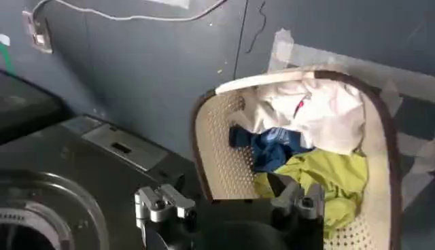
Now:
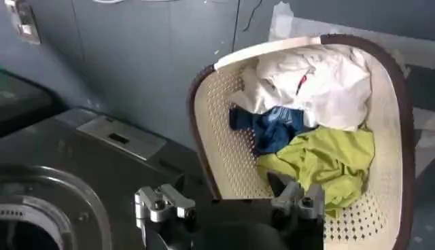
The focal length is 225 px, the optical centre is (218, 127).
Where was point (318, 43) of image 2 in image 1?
[311, 77]
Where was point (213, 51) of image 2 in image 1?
[216, 70]
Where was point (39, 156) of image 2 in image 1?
[42, 162]
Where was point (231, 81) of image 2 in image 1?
[232, 101]
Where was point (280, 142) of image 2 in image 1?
[277, 161]
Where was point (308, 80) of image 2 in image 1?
[305, 105]
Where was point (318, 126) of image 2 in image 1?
[314, 147]
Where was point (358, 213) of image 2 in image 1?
[351, 235]
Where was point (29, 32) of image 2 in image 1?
[42, 42]
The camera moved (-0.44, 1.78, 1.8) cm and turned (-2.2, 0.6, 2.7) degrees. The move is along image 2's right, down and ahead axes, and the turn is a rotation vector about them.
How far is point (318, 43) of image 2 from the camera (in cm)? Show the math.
Same point in image 1: (311, 77)
Lens distortion: small
Corrected for the turn = (311, 77) rotated by (2.2, -0.6, -2.7) degrees = (306, 64)
Disparity in y = 64 − 43 = 21 px
Pixels from centre = 64 − 127 = -63 px
Depth = (focal length × move down − pixels from centre × move ahead) ÷ disparity = (225 × 1.78 − (-63) × 1.8) ÷ 21 = (400.5 − (-113.4)) ÷ 21 = 513.9 ÷ 21 = 24.5 cm
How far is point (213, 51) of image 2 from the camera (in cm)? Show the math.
Same point in image 1: (216, 70)
Lens distortion: small
Corrected for the turn = (216, 70) rotated by (2.2, -0.6, -2.7) degrees = (211, 61)
Disparity in y = 61 − 51 = 10 px
Pixels from centre = 61 − 127 = -66 px
Depth = (focal length × move down − pixels from centre × move ahead) ÷ disparity = (225 × 1.78 − (-66) × 1.8) ÷ 10 = (400.5 − (-118.8)) ÷ 10 = 519.3 ÷ 10 = 51.9 cm
